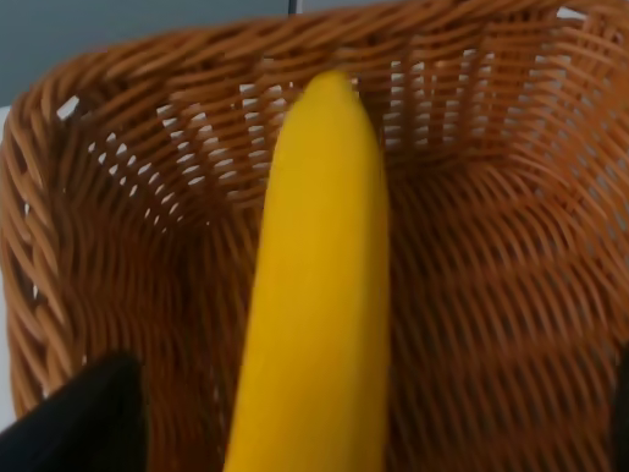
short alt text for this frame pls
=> Yellow banana-like object in brown wicker basket
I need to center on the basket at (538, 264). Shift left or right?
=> Right
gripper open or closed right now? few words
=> looks open, fingers apart
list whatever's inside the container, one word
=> banana
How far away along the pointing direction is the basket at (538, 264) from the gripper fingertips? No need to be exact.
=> 103 mm
